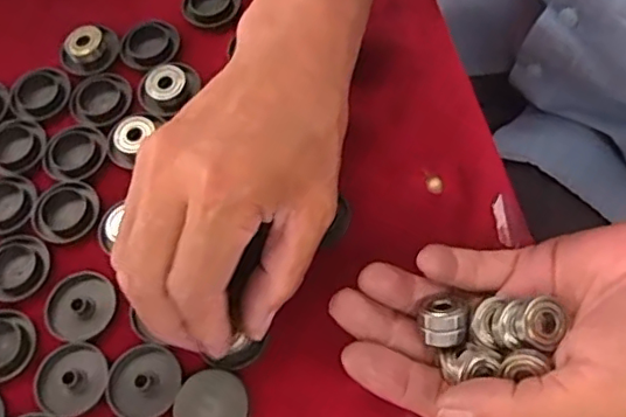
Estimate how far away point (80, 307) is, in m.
0.311
